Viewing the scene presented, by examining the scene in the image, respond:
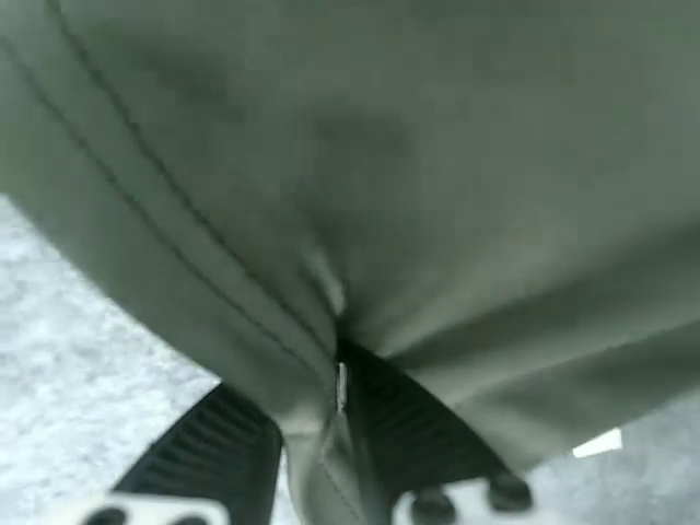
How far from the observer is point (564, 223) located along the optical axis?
0.11 metres

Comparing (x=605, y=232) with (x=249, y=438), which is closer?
(x=249, y=438)

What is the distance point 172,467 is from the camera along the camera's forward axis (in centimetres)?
8.2

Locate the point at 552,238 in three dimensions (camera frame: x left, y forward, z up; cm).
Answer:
(-4.7, 11.5, 0.6)

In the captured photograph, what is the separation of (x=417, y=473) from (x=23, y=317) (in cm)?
8.0

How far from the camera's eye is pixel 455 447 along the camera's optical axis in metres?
0.09

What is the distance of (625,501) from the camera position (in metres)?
0.18

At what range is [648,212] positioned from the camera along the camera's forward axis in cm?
11.1

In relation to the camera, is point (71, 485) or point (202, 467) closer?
point (202, 467)

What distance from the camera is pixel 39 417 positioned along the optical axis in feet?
0.36

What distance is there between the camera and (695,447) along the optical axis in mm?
164

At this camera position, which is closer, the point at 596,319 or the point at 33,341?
the point at 33,341

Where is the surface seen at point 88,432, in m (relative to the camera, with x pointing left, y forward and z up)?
(0.061, 0.116, -0.040)

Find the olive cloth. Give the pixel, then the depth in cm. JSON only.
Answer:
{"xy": [436, 163], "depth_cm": 10.5}

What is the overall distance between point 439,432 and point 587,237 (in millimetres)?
58

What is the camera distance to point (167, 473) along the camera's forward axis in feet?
0.27

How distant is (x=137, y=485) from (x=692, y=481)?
0.19 m
